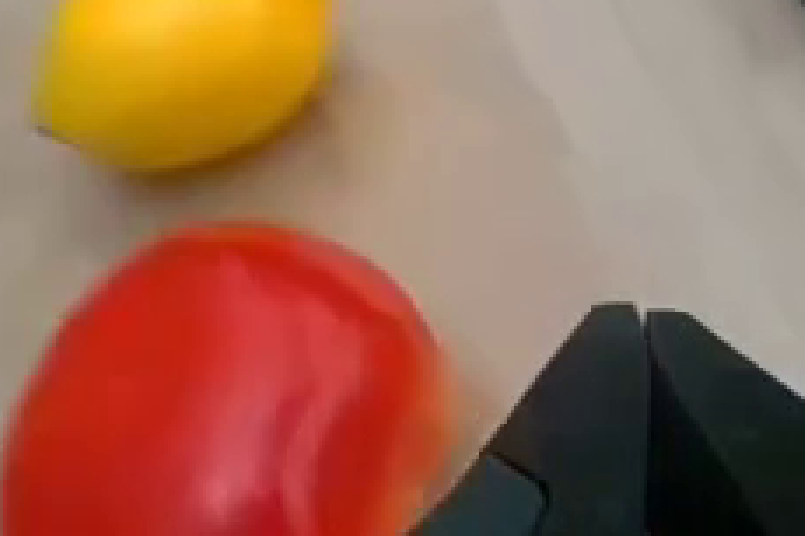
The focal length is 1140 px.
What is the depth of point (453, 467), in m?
0.225
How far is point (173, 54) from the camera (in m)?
0.236
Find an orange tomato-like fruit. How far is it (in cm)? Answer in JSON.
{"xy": [229, 439], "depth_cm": 17.8}
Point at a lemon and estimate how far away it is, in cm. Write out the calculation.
Pixel: (180, 71)
Edges: (58, 16), (316, 80)
Apparent size = √((316 − 58)² + (80 − 16)²) = 266 px
True size ≈ 5.6 cm
Depth = focal length × true size ÷ apparent size = 1140 × 5.6 ÷ 266 = 24.0 cm
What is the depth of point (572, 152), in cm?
25.3
